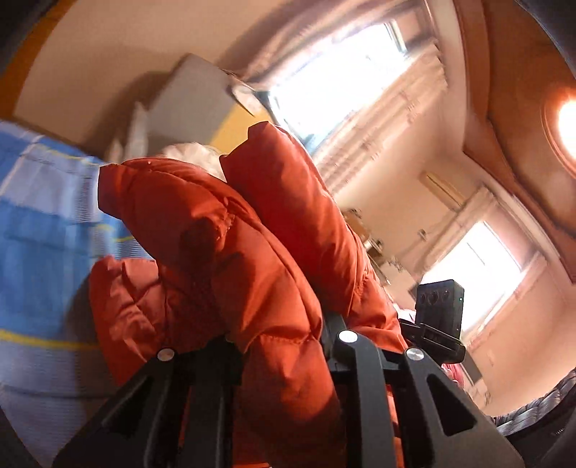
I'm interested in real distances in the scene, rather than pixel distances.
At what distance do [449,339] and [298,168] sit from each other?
0.267 m

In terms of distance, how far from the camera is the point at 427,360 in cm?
6.0

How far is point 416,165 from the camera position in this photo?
108.57 inches

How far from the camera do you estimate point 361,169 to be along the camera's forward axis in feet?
6.348

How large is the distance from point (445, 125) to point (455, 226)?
1420mm

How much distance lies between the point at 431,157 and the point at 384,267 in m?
1.908

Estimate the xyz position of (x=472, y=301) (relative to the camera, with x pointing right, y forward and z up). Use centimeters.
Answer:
(264.0, 223.7, -85.5)

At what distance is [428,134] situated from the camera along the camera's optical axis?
2.281 metres

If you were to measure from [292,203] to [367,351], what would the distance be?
0.069 metres

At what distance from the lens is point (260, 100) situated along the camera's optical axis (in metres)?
1.105

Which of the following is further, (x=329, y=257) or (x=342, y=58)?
(x=342, y=58)

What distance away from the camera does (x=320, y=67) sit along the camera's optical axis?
1202mm

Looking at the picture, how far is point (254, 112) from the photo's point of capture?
1053 millimetres

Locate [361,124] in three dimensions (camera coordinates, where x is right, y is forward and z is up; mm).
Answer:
(602, 1521, 930)

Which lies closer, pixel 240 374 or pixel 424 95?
pixel 240 374

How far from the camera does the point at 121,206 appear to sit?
88 mm

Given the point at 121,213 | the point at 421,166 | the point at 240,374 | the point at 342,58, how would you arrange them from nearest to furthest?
the point at 240,374 < the point at 121,213 < the point at 342,58 < the point at 421,166
